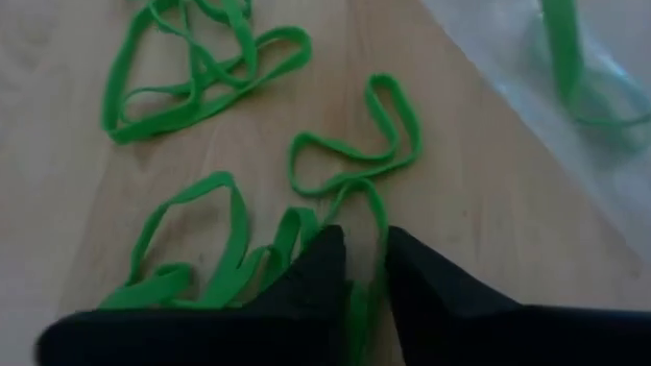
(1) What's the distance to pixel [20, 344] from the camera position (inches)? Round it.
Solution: 4
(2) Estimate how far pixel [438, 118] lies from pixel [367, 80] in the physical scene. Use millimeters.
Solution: 31
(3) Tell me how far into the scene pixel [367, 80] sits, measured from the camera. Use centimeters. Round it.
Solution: 13
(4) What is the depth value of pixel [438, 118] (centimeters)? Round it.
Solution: 13
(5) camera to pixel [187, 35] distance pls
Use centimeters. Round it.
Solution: 14
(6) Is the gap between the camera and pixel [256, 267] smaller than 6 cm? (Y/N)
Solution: N
